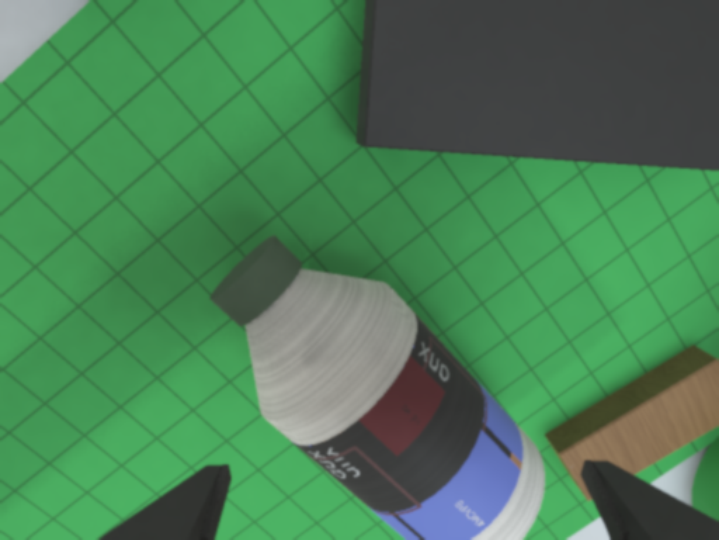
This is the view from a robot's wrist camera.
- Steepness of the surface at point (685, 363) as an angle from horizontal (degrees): 90
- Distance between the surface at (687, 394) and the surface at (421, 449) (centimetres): 14.2
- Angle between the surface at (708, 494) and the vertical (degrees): 0
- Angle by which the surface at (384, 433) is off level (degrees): 4
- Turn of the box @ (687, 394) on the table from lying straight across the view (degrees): 33
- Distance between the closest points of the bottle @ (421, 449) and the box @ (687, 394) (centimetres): 3.0
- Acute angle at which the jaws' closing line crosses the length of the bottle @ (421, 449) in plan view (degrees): 50
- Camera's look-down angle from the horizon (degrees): 72
